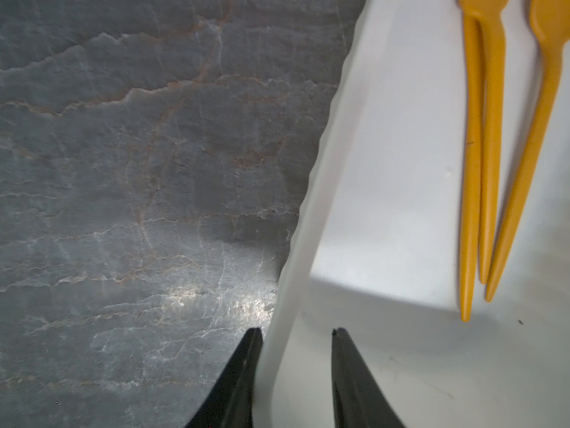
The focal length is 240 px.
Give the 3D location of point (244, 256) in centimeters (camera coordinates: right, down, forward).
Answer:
(-2.1, 2.1, 13.0)

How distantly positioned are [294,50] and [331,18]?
0.85 inches

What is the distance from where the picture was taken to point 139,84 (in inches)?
4.25

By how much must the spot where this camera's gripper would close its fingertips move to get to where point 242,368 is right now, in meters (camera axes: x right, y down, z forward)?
(-0.016, -0.005, -0.023)

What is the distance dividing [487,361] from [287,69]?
189mm

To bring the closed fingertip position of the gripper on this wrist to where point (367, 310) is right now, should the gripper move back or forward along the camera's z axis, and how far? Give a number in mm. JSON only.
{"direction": "forward", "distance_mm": 45}

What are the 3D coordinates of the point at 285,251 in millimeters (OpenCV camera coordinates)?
(1, 19, 132)

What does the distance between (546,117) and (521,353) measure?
0.121m

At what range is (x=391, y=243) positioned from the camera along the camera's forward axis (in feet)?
0.433

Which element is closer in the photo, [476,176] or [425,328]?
[476,176]

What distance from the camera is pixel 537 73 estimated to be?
0.381 ft

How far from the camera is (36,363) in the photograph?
13.6 cm

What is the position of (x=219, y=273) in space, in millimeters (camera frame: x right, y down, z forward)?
(-35, 30, 132)

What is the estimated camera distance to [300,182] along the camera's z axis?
0.123 metres

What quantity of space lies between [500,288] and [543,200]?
5.4cm

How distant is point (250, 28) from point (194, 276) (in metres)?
0.116

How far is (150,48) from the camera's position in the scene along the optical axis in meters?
0.105

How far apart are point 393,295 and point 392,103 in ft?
0.326

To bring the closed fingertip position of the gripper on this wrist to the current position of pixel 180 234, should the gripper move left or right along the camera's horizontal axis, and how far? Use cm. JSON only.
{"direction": "left", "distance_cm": 5.6}

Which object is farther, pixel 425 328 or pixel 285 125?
pixel 425 328

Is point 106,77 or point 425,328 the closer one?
point 106,77

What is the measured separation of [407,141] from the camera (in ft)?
0.393

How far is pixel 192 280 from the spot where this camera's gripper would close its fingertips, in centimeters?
6.5

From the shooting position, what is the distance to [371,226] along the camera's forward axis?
0.129m

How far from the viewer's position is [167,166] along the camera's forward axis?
11.7 cm
